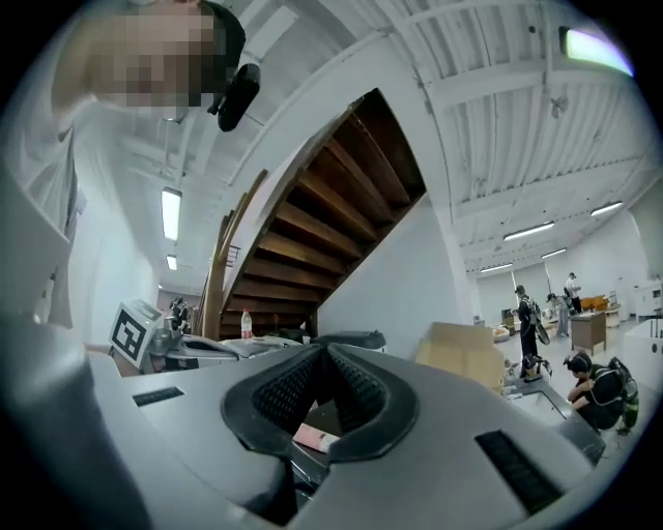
depth from camera for the spot at (x=337, y=202)
In m, please. Round it.
Answer: 1.2 m.
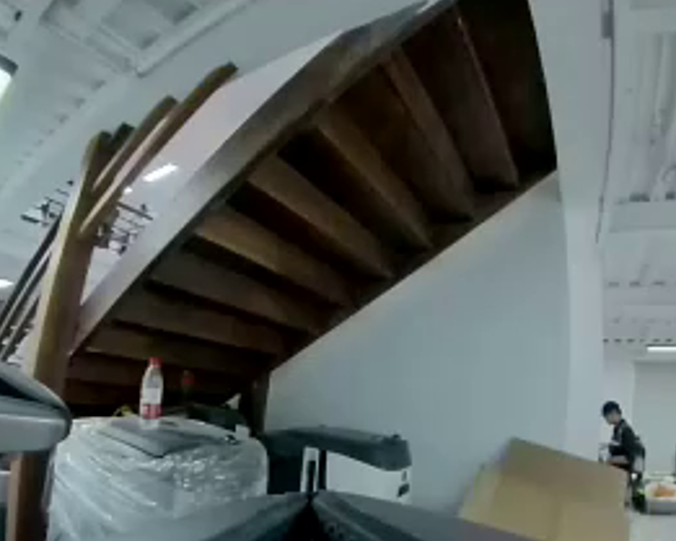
depth from camera for the spot at (x=211, y=394)
In m, please. Round it.
Answer: 2.3 m.
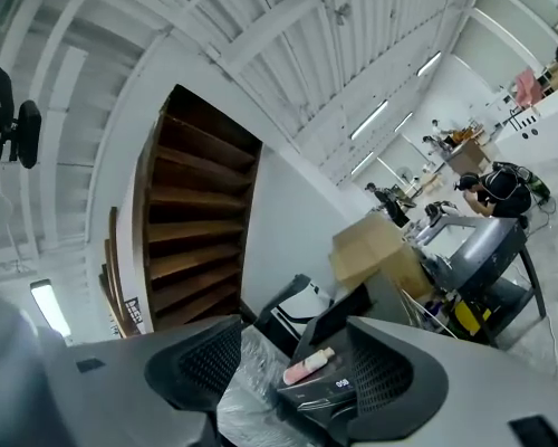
depth from camera for the spot at (x=185, y=186)
In m, please. Round it.
Answer: 1.3 m.
